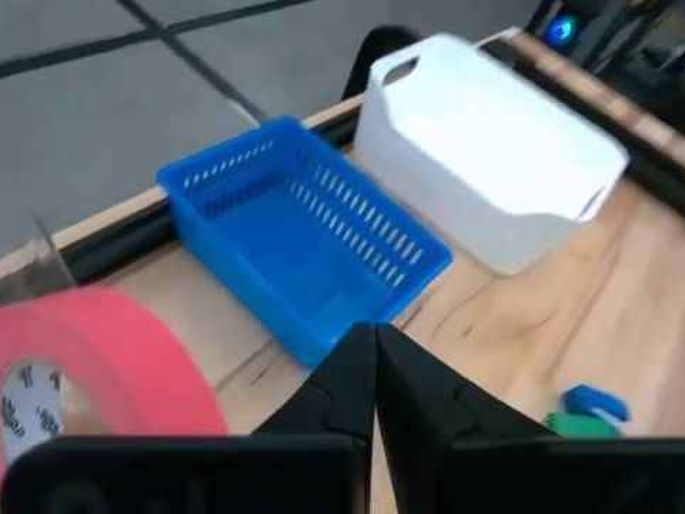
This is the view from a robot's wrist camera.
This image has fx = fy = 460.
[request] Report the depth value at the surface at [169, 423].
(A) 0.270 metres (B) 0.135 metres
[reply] (B) 0.135 metres
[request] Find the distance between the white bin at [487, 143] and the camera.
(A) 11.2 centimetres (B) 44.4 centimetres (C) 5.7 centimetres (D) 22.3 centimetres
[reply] (B) 44.4 centimetres
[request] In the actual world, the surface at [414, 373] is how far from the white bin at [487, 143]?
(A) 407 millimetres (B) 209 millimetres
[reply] (A) 407 millimetres
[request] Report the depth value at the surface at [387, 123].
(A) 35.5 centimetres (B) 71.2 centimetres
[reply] (A) 35.5 centimetres
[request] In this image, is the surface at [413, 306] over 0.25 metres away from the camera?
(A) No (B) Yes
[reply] (B) Yes
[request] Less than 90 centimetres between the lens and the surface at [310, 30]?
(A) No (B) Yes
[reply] (A) No
